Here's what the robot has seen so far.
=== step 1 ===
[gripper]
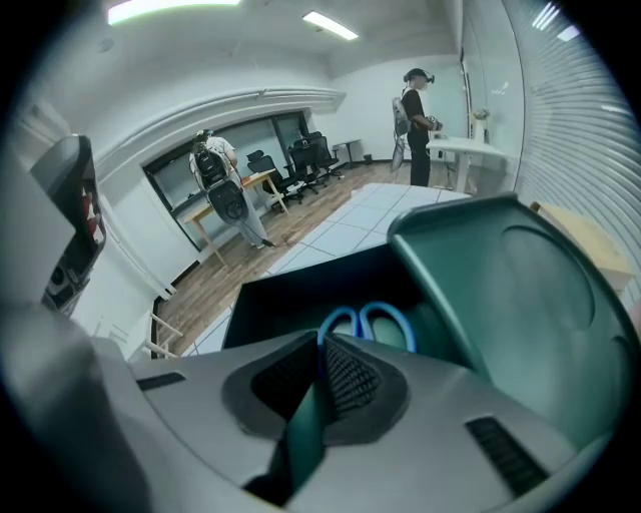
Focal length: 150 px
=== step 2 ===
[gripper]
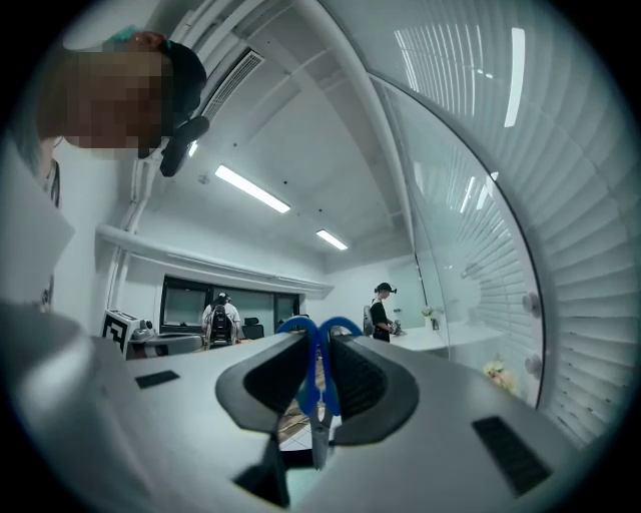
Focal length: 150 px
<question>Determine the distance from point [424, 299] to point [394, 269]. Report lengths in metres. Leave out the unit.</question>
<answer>1.20</answer>
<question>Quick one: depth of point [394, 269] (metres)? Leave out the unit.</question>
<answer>4.23</answer>
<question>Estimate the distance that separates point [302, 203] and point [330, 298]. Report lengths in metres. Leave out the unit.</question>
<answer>3.30</answer>
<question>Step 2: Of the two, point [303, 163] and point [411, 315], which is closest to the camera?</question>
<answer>point [303, 163]</answer>
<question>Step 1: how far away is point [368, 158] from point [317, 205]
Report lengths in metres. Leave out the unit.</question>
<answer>2.63</answer>
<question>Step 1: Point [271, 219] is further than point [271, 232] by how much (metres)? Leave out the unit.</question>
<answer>0.42</answer>
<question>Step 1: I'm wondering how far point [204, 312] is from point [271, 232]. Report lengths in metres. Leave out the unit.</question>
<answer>1.41</answer>
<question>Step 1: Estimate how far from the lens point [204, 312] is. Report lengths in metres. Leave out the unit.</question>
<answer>1.34</answer>
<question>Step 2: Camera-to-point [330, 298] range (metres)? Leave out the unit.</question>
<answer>5.12</answer>
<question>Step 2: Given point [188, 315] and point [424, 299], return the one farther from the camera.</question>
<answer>point [424, 299]</answer>
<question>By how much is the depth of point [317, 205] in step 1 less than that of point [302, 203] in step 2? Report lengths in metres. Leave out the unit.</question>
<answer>0.75</answer>
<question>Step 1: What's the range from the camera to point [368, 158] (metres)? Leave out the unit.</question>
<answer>3.70</answer>
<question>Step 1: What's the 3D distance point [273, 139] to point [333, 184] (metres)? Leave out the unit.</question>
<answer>1.71</answer>
